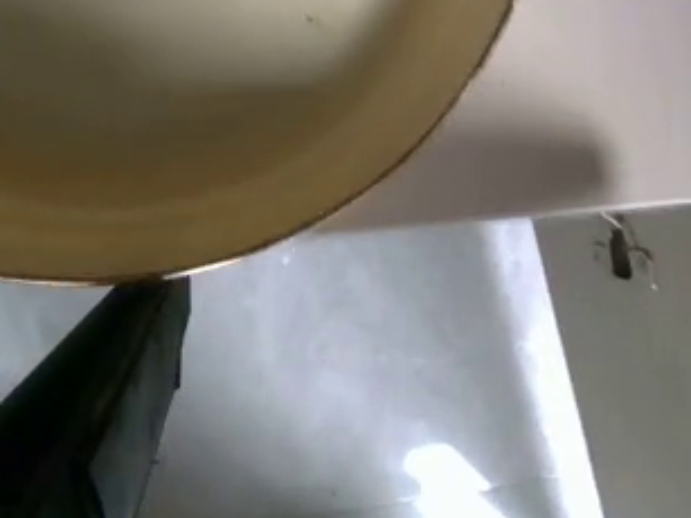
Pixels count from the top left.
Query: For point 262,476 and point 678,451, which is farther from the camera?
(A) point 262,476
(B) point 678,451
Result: (A) point 262,476
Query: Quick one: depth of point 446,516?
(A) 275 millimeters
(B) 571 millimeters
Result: (B) 571 millimeters
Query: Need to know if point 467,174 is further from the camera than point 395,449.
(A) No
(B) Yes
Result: (A) No
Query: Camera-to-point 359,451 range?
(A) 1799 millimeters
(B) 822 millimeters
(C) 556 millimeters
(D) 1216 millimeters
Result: (C) 556 millimeters
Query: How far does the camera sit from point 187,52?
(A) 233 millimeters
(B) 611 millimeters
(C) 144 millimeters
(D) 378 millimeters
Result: (C) 144 millimeters
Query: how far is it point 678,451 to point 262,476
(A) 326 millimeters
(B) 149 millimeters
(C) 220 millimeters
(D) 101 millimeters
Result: (A) 326 millimeters
